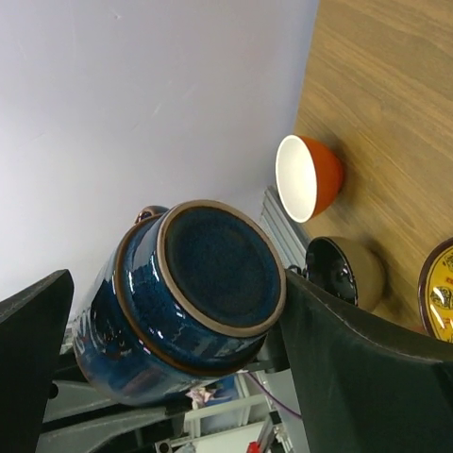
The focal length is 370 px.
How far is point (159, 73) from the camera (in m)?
0.537
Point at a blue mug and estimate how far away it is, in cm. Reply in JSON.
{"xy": [181, 306], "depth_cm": 10.8}
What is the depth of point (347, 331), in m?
0.084
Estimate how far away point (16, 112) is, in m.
0.533
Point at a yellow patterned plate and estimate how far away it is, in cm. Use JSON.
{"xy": [452, 292], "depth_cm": 33.6}
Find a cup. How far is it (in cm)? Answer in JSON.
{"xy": [318, 165], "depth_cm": 44.7}
